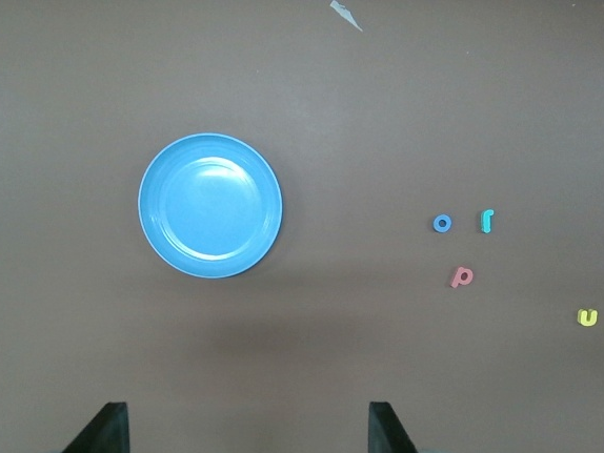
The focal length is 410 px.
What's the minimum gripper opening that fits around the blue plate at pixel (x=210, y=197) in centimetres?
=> 19.6 cm
